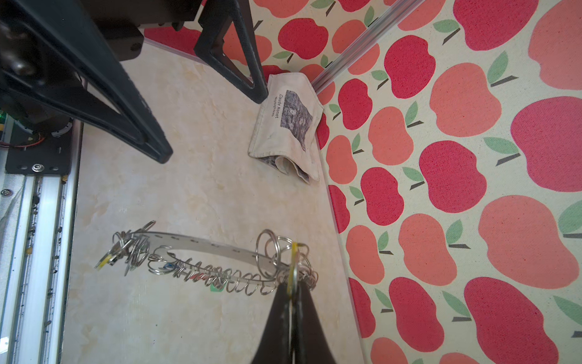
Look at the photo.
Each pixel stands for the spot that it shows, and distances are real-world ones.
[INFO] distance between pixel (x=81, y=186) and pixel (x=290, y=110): 55 centimeters.
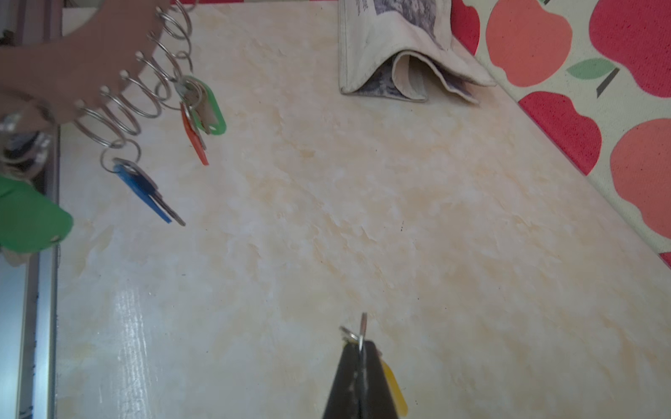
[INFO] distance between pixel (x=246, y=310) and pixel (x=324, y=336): 8 centimeters.
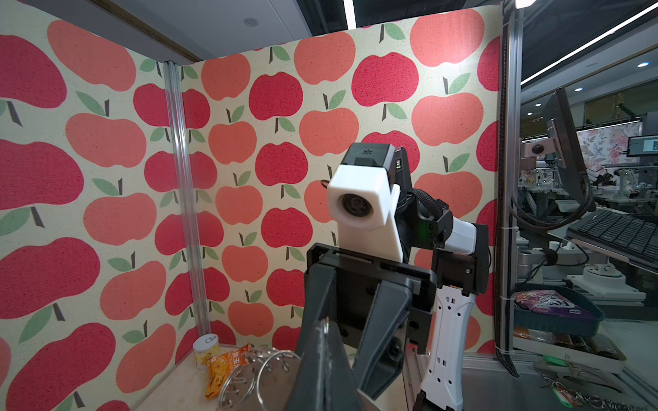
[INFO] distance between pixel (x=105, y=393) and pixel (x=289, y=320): 50 centimeters.
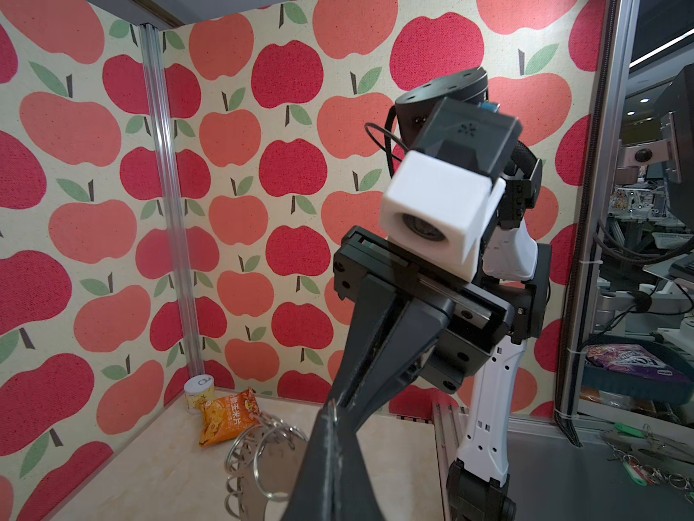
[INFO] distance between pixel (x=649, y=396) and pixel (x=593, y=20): 75 centimeters.
